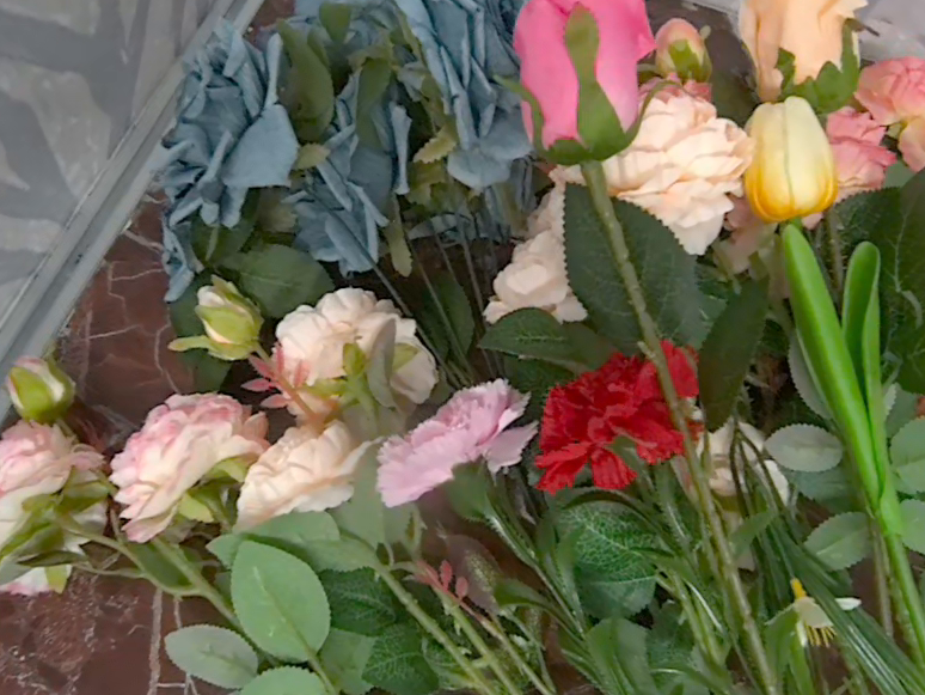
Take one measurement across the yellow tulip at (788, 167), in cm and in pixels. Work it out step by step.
True size ≈ 4.2 cm
Endpoints: (776, 102), (798, 216)
Size in pixels = √((798 − 776)² + (216 − 102)²) = 116 px
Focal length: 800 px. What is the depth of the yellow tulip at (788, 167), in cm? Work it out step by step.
Distance from the camera = focal length × true size ÷ size in pixels = 800 × 4.2 ÷ 116 = 29.0 cm
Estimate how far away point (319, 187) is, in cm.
38.6
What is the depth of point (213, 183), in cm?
35.0
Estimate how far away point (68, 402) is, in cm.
38.6
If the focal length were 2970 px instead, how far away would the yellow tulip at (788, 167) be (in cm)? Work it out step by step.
Distance from the camera = focal length × true size ÷ size in pixels = 2970 × 4.2 ÷ 116 = 107.5 cm
